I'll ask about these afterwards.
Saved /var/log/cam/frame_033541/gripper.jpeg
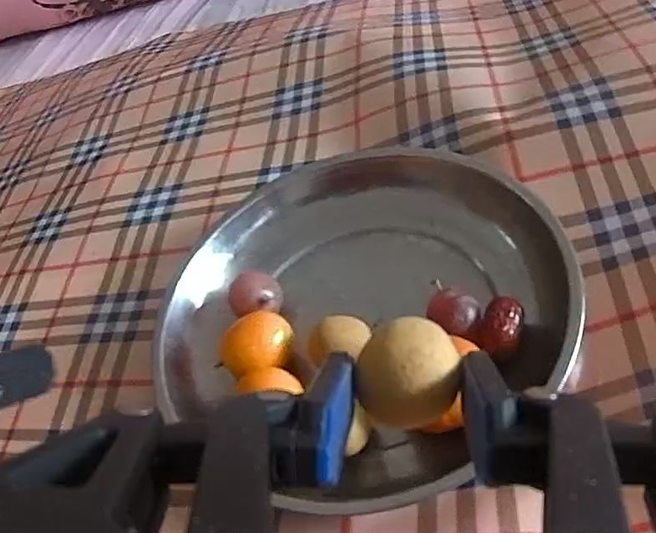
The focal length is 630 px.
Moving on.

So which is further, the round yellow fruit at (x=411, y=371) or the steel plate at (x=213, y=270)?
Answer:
the steel plate
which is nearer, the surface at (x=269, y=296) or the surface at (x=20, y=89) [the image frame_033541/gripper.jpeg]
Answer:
That would be the surface at (x=269, y=296).
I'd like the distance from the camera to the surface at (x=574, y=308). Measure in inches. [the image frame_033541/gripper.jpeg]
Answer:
It's roughly 10.2 in from the lens.
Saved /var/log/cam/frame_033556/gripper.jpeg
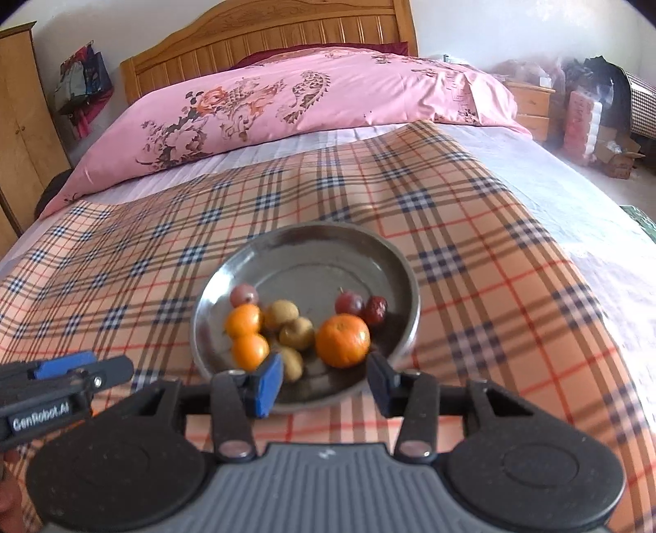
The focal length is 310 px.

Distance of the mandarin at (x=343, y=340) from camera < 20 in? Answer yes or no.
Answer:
Yes.
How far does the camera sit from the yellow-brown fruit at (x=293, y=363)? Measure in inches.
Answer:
Somewhere near 9.0 in.
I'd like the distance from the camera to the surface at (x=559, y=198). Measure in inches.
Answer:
Approximately 15.9 in.
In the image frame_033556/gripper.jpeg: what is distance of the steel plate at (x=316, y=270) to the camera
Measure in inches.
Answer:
12.7 in from the camera.
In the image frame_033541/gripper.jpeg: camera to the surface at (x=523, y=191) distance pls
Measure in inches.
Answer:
About 12.2 in.
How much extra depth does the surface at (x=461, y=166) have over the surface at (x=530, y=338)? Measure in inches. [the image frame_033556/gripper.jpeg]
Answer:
It's 6.9 in farther away.
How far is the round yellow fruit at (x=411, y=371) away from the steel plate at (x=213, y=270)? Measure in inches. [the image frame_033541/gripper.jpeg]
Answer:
9.1 in
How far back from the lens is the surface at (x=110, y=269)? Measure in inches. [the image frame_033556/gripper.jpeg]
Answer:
Roughly 16.9 in from the viewpoint.
